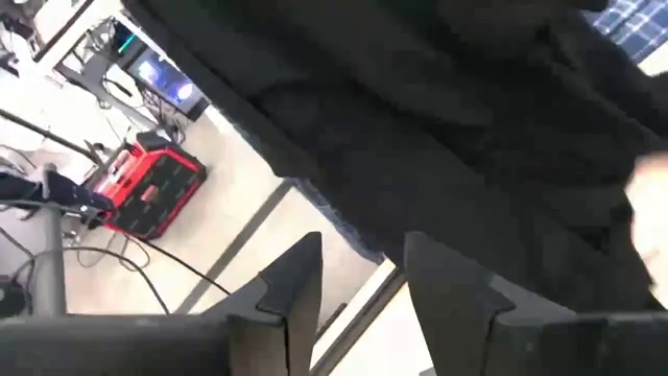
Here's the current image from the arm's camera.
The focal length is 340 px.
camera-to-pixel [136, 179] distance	1.59 metres.
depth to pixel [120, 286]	1.86 metres.
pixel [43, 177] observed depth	0.57 metres.
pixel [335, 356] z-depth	0.47 metres.
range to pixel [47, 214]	0.54 metres.
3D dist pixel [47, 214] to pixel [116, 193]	1.15 metres.
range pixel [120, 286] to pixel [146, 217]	0.49 metres.
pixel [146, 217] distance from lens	1.70 metres.
